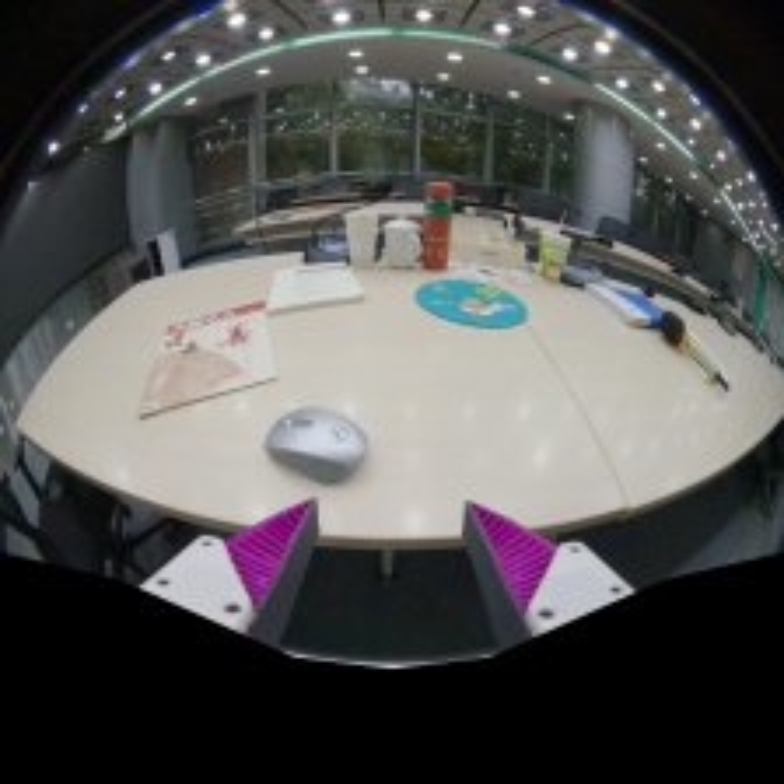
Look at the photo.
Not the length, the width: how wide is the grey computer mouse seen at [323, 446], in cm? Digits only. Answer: 5.9
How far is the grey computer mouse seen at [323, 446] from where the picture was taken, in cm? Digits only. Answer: 24.7
